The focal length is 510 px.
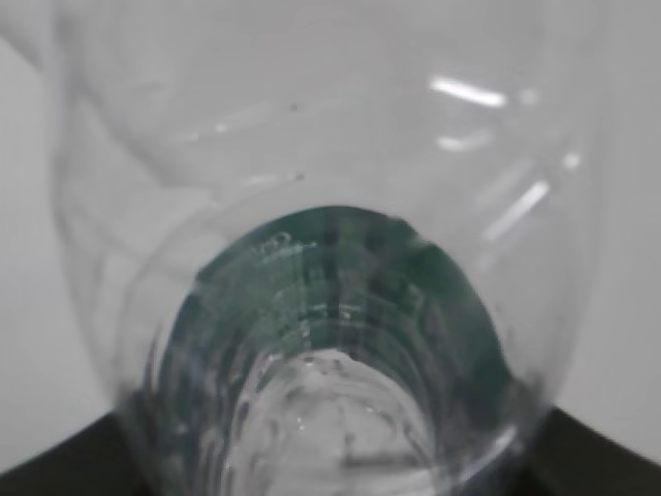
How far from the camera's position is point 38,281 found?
35.4 cm

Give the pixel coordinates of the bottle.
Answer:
(331,155)

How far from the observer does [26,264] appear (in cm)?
35.8

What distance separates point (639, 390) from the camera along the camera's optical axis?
425 millimetres

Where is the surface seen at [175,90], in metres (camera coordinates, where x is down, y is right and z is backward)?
(-0.105, -0.119, -0.384)

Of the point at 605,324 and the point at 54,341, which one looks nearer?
the point at 54,341

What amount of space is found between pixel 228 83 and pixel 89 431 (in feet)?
1.114

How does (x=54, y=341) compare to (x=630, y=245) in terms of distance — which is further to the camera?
(x=630, y=245)

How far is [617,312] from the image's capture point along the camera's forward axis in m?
0.416

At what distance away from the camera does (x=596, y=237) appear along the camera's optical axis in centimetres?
40.4

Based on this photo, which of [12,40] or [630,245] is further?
[12,40]

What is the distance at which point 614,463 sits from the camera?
0.065m

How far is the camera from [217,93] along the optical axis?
38.2 cm

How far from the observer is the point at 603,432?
0.445 metres

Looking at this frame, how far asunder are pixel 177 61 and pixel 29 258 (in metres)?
0.178

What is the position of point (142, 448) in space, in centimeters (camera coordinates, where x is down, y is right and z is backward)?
(3.0, -2.6, -7.0)

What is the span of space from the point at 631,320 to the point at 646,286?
3.1 cm

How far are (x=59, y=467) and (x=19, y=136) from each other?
0.466m
